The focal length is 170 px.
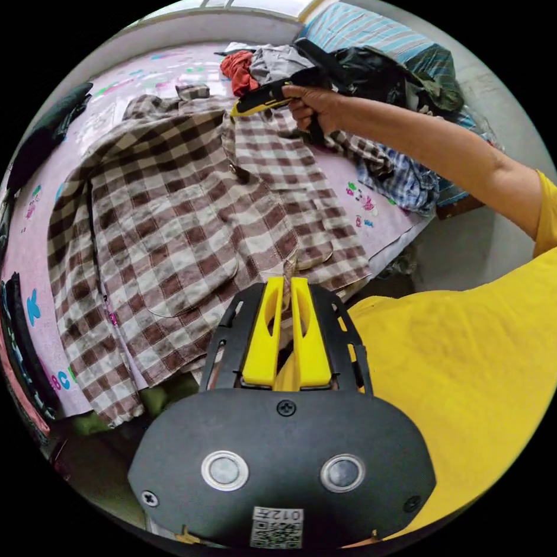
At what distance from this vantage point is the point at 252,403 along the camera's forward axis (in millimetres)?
46

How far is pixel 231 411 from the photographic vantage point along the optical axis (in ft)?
0.143

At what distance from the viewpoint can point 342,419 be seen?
0.040m

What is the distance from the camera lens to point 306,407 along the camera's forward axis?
45 millimetres

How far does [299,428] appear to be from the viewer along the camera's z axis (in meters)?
0.039

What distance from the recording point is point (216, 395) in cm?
4.8
